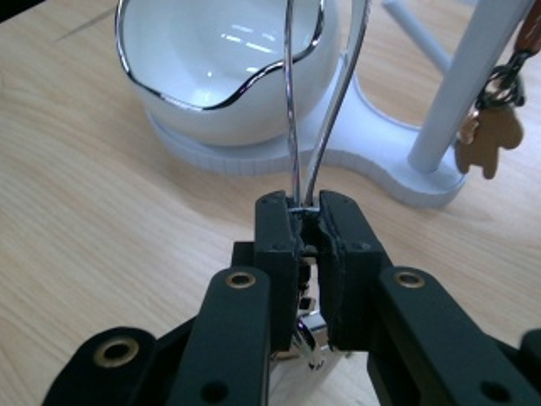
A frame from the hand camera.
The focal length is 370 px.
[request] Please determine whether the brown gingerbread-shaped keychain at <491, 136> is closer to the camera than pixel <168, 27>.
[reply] yes
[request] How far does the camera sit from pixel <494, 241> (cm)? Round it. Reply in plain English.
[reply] From where the picture was taken, pixel <494, 241> is about 22 centimetres away.
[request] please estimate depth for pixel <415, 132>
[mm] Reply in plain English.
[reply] Pixel <415, 132> has a depth from the camera of 257 millimetres.
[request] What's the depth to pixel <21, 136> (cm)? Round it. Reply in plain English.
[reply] From where the picture was taken, pixel <21, 136> is about 28 centimetres away.
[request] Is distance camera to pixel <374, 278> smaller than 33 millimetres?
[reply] no
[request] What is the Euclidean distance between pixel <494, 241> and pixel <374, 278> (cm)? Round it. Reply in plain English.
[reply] Pixel <494, 241> and pixel <374, 278> sit about 19 centimetres from each other.
